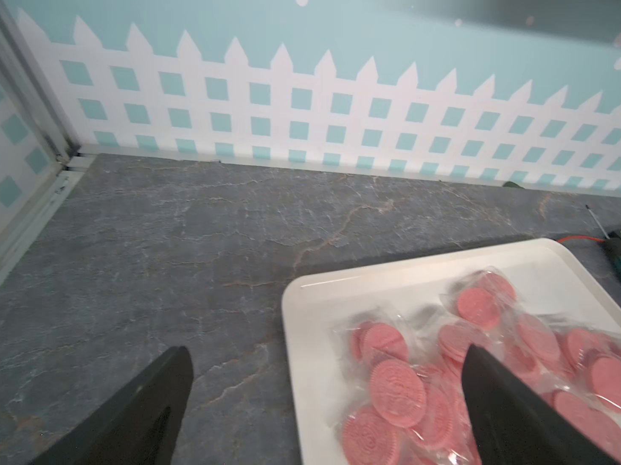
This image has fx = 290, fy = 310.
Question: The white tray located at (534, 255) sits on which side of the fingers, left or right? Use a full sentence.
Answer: Measured against the claw, the white tray located at (534, 255) lies right.

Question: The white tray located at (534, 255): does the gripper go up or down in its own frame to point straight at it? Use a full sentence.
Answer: For pointing at the white tray located at (534, 255), the required vertical shift in the gripper frame is down.

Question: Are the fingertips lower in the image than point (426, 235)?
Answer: Yes.

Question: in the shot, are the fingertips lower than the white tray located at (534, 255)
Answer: Yes.

